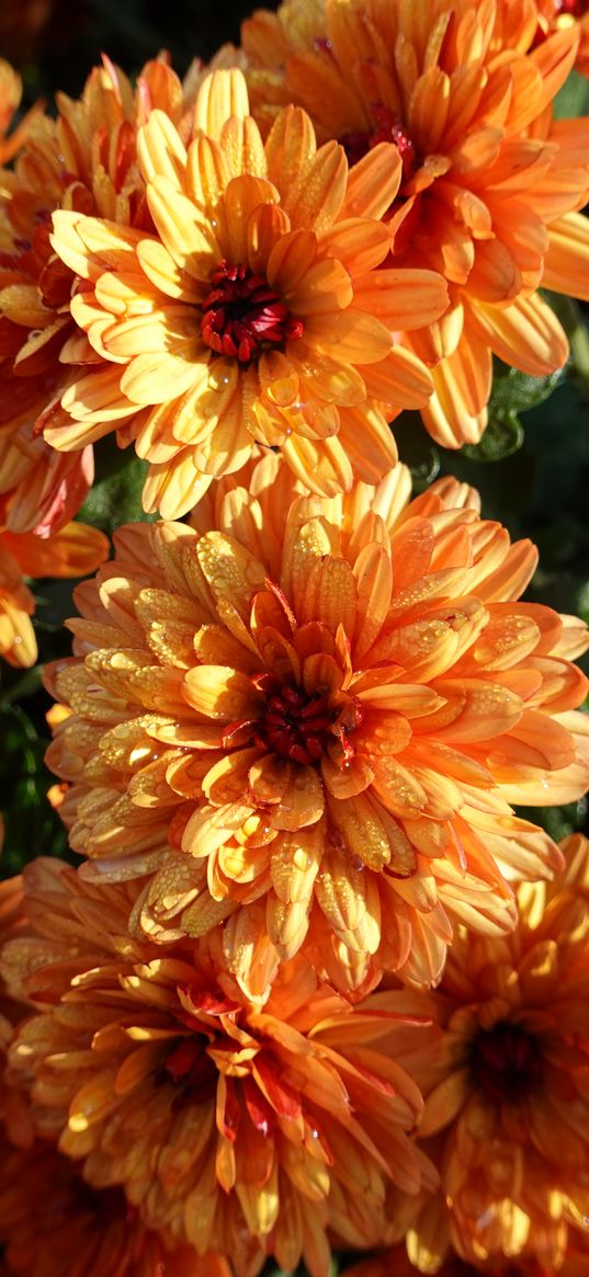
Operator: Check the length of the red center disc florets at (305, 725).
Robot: 0.5 inches
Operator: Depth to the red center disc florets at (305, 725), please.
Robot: 8.9 inches
